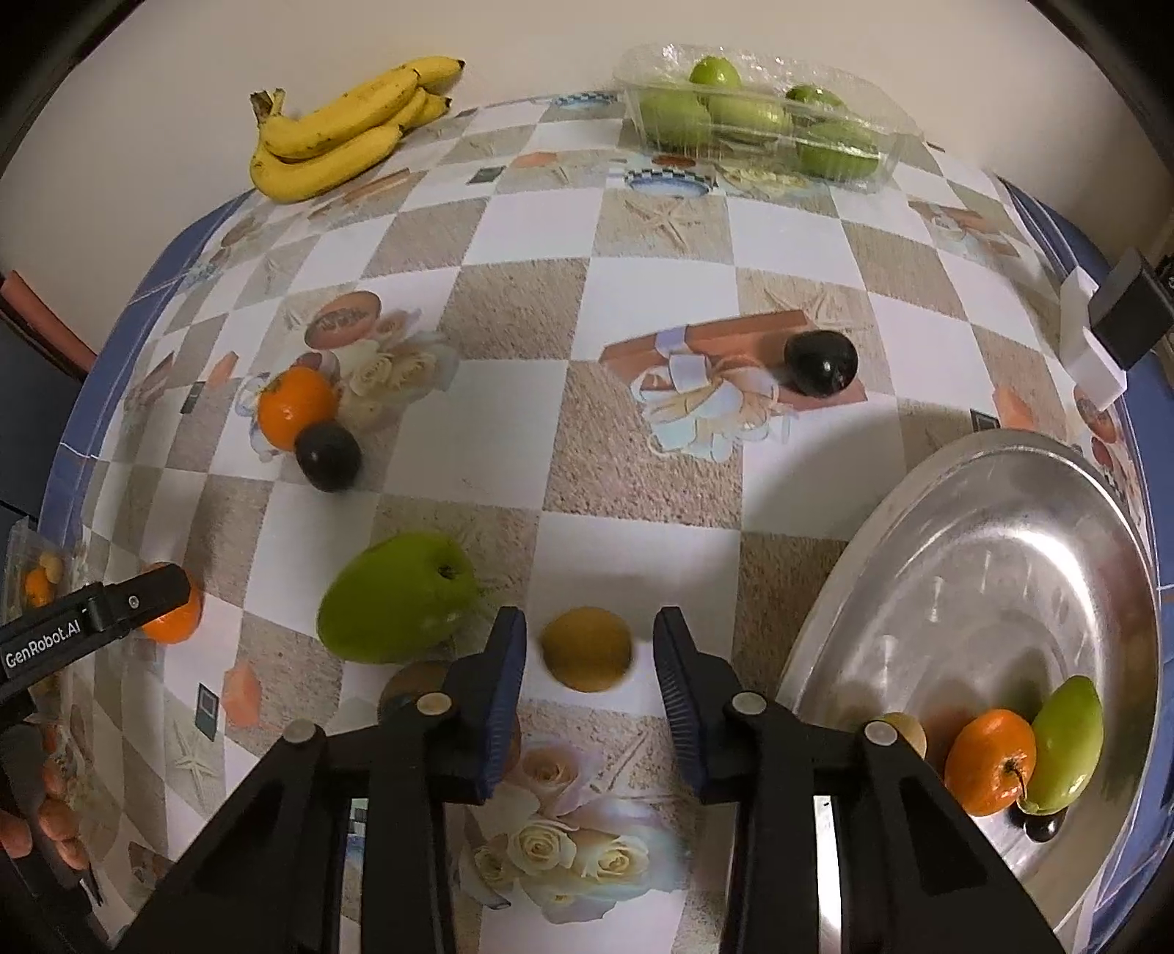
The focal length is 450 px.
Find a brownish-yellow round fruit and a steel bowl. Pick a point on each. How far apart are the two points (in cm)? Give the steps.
Brownish-yellow round fruit: at (588, 641), depth ~ 11.9 cm
Steel bowl: at (919, 614), depth ~ 11.9 cm
Difference across the image ~ 11.2 cm
Depth difference = 11.9 - 11.9 = 0.0 cm
Total distance = sqrt(difference across the image**2 + depth difference**2) = sqrt(11.2**2 + 0.0**2) = 11.2 cm
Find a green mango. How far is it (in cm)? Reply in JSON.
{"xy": [405, 594], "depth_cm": 11.6}
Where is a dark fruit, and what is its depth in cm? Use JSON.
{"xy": [328, 455], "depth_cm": 14.9}
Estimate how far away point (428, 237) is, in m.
0.21
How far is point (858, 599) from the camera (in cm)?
10.7
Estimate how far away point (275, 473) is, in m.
0.17
